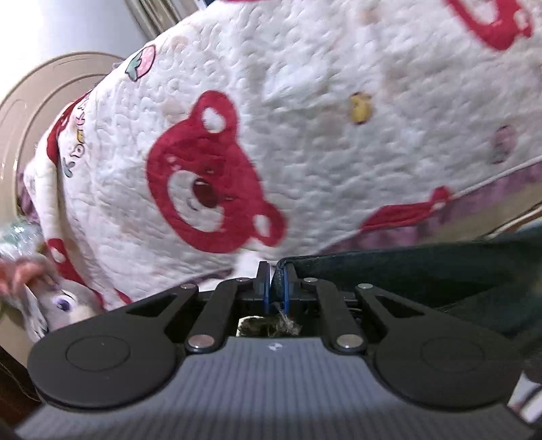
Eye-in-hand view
> Which is nearer to us in this shot, the white quilted blanket @ (305, 118) or the plush toy @ (64, 304)?
white quilted blanket
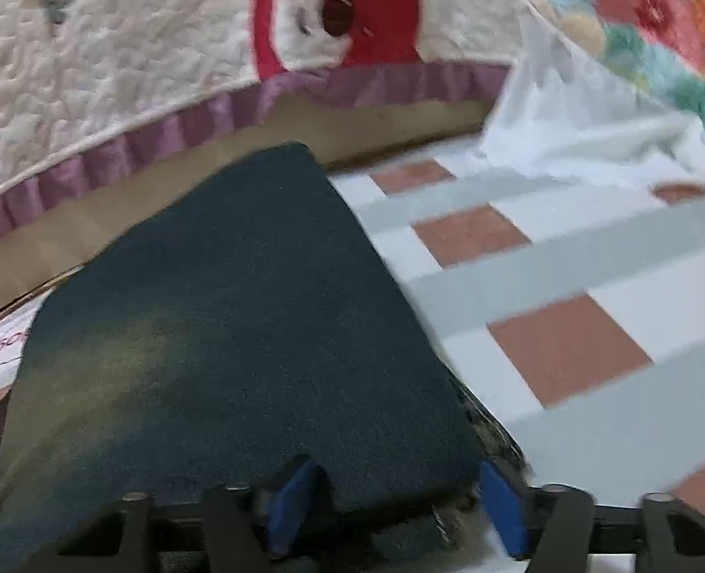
> Which is nearer to us in this shot, the spot at pixel (23, 311) or the folded jeans @ (251, 328)?
folded jeans @ (251, 328)
